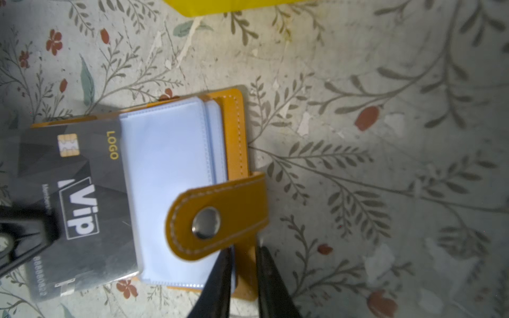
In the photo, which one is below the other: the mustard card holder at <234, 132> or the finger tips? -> The finger tips.
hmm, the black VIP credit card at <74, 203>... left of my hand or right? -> Left.
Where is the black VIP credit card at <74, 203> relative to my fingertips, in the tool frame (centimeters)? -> Left 9.4 centimeters, up 2.0 centimeters, forward 1.7 centimeters.
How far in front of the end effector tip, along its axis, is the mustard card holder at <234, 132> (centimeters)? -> 2.5 centimeters.
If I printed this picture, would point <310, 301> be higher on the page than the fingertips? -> No.
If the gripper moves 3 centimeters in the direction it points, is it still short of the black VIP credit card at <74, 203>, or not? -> No.
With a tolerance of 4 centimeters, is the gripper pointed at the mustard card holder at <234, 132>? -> No.
